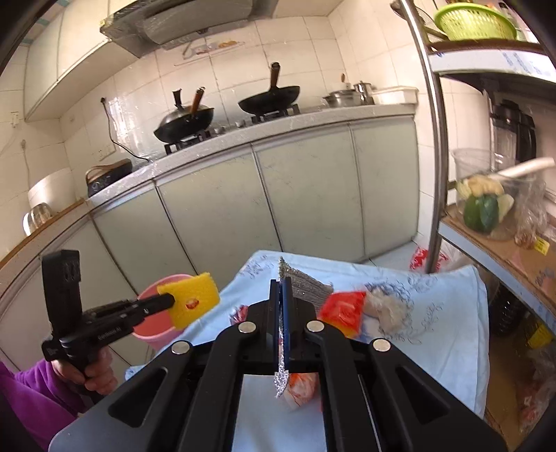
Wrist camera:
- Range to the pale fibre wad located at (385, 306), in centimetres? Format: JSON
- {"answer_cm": 28}
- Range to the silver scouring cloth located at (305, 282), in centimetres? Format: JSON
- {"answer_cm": 14}
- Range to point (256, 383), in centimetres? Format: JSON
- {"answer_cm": 25}
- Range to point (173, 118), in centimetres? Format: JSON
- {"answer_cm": 78}
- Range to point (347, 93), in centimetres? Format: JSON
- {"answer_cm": 76}
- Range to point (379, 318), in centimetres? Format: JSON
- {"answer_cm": 28}
